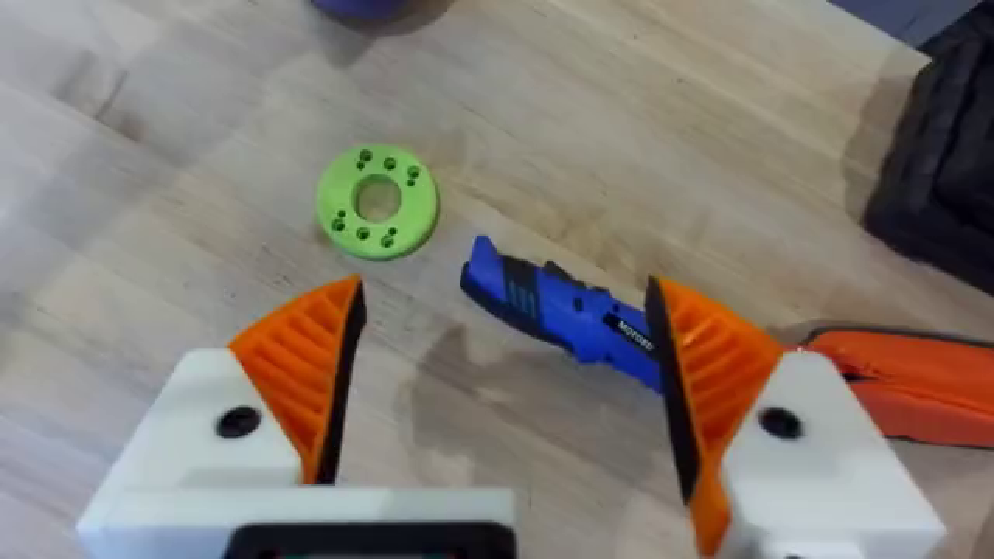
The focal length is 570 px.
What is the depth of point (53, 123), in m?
0.436
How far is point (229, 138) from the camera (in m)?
0.444
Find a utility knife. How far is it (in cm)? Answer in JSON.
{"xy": [559, 312], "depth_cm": 40.2}
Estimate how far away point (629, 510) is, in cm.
42.3
